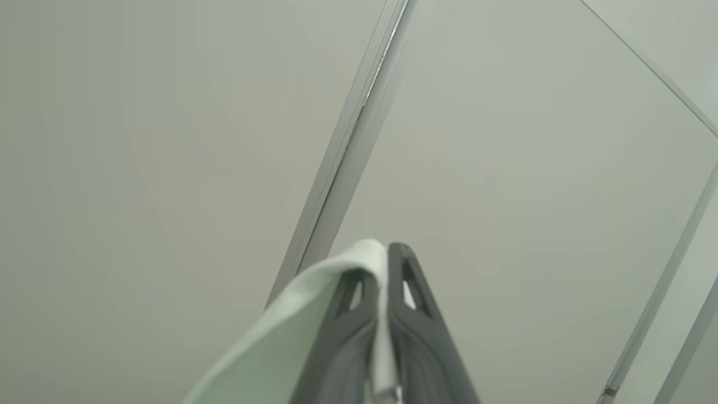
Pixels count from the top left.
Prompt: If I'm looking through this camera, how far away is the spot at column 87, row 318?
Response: ~480mm.

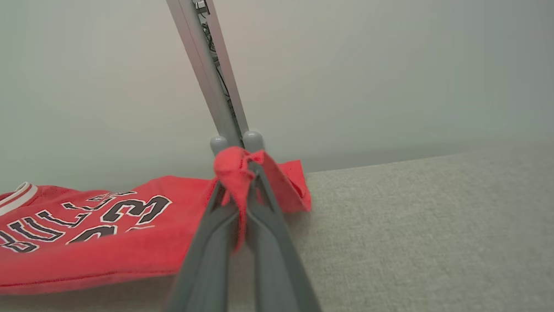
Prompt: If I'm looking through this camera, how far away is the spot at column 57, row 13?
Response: ~389mm.

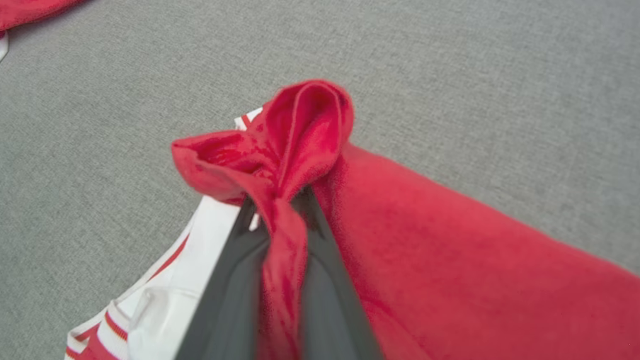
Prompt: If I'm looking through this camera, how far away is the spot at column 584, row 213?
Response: ~163mm.

